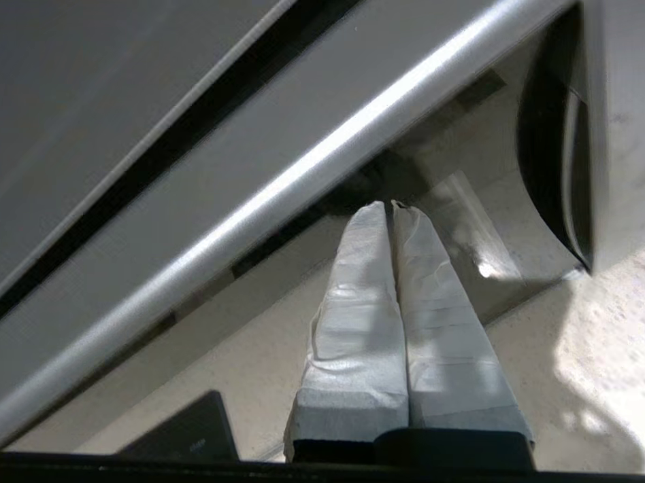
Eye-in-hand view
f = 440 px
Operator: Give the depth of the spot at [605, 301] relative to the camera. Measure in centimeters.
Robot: The spot at [605, 301] sits about 29.1 centimeters away.
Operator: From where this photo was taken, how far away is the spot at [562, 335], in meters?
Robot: Roughly 0.299 meters from the viewpoint.
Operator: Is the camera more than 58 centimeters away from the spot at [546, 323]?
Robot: no
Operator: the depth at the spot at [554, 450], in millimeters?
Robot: The depth is 283 millimeters.
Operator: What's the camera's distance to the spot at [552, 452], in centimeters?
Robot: About 28.3 centimeters from the camera.
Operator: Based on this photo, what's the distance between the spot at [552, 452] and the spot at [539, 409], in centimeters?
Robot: Somewhere around 2.8 centimeters.
